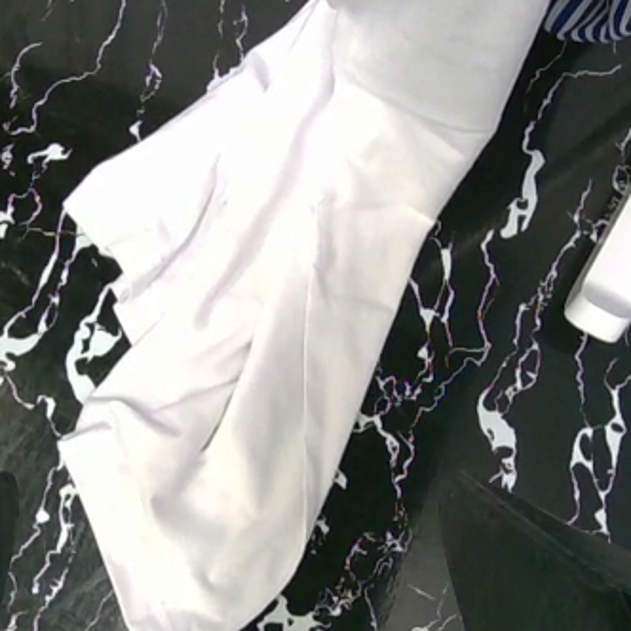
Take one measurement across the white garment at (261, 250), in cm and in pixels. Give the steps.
Real span: about 17.3 cm
Opposite edges: (93, 174), (394, 310)
Span in the image = sqrt((394 - 93)^2 + (310 - 174)^2) = 330 px
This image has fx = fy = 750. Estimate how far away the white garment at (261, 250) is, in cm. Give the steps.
Depth = focal length * real span / span in the image = 750 * 17.3 / 330 = 39.3 cm
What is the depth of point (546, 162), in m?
0.405
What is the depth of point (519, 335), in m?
0.398
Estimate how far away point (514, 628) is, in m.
0.112
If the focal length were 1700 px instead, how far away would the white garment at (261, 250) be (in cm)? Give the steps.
Depth = focal length * real span / span in the image = 1700 * 17.3 / 330 = 89.1 cm
